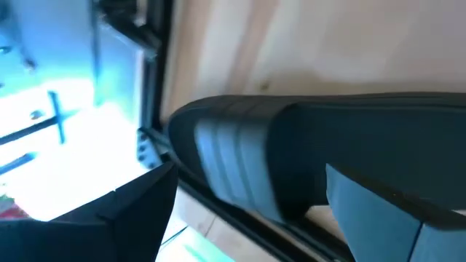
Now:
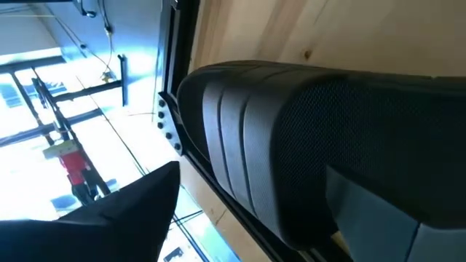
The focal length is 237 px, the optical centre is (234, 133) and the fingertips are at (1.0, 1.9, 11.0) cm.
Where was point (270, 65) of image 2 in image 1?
[245, 99]
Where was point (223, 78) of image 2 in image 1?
[210, 114]
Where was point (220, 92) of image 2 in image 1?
[211, 125]
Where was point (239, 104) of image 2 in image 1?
[233, 133]
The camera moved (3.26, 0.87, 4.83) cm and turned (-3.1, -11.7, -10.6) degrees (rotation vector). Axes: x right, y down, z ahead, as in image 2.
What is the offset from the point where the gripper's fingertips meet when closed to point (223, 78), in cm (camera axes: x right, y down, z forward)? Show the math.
Same point in image 1: (210, 114)
Lens distortion: small
Without the rotation = (210, 114) rotated by (3.1, 11.7, 10.6) degrees = (263, 101)
Disparity in x = 263 - 223 = 40 px
Pixels from centre = 263 - 234 = 29 px
Depth = (focal length · move right - pixels from centre · move ahead) / disparity = (237 · 3.26 - 29 · 4.83) / 40 = (772.62 - 140.07) / 40 = 632.55 / 40 = 15.8 cm
Right of the camera = (x - centre x) · depth / focal length = (223 - 234) · 15.8 / 237 = -0.7 cm
Down from the camera = (y - centre y) · depth / focal length = (78 - 133) · 15.8 / 237 = -3.7 cm
From the fingertips = (right, down, depth) - fingertips = (-0.7, -3.7, 15.8) - (1.0, 1.9, 11.0) = (-1.7, -5.6, 4.8) cm
Between the fingers? no
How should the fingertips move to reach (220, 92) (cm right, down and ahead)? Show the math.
Same point in image 1: (211, 125)
Lens distortion: small
Without the rotation = (211, 125) rotated by (3.1, 11.7, 10.6) degrees = (262, 113)
Disparity in x = 262 - 220 = 42 px
Pixels from centre = 262 - 234 = 28 px
Depth = (focal length · move right - pixels from centre · move ahead) / disparity = (237 · 3.26 - 28 · 4.83) / 42 = (772.62 - 135.24) / 42 = 637.38 / 42 = 15.2 cm
Right of the camera = (x - centre x) · depth / focal length = (220 - 234) · 15.2 / 237 = -0.9 cm
Down from the camera = (y - centre y) · depth / focal length = (92 - 133) · 15.2 / 237 = -2.6 cm
From the fingertips = (right, down, depth) - fingertips = (-0.9, -2.6, 15.2) - (1.0, 1.9, 11.0) = (-1.9, -4.5, 4.2) cm
Between the fingers? no
